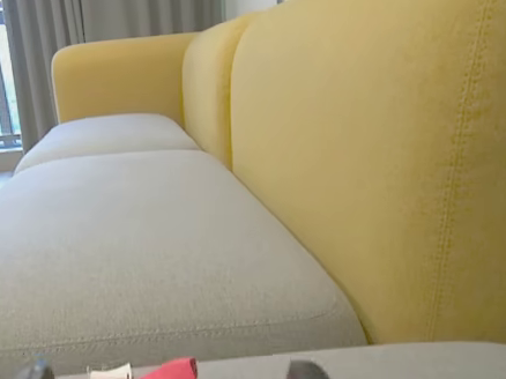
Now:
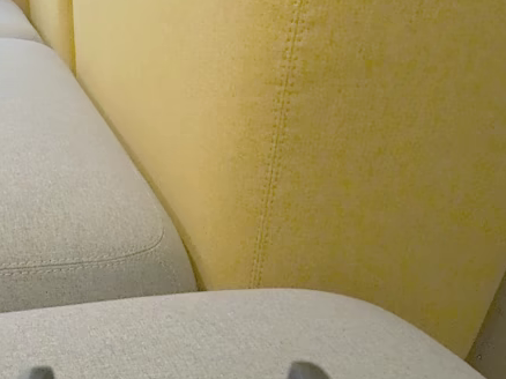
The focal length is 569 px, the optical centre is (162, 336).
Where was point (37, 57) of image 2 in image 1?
[203, 163]
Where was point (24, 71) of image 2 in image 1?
[195, 174]
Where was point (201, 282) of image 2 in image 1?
[371, 340]
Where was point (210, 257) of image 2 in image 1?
[381, 319]
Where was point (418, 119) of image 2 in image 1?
out of view
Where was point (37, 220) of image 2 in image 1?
[229, 290]
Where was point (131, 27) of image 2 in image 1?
[294, 130]
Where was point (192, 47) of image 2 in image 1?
[361, 142]
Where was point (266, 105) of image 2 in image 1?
[437, 183]
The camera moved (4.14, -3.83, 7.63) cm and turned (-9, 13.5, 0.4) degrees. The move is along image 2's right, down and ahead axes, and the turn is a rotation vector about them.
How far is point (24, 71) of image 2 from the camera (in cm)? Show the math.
Match in image 1: (195, 174)
Lens distortion: small
Without the rotation = (195, 174) rotated by (9, -13.5, -0.4) degrees = (56, 69)
Shift in x = 56 - 24 = 32 px
Pixels from centre = 56 - 162 = -106 px
Depth = (focal length * move right - pixels from centre * move ahead) / shift = (569 * 4.14 - (-106) * 7.63) / 32 = (2355.66 - (-808.78)) / 32 = 3164.44 / 32 = 98.9 cm
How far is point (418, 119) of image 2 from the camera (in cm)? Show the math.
Match in image 1: out of view, so can't triangulate
Depth: about 43.8 cm
